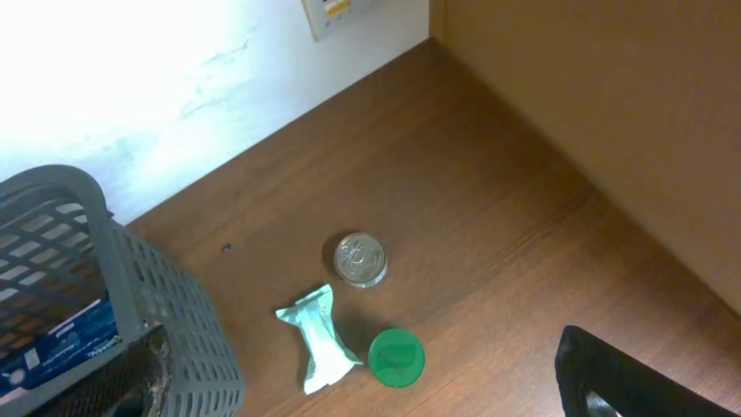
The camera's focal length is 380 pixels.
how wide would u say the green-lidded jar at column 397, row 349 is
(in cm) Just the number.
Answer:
6.5
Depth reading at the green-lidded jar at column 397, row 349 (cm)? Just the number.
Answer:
43.6
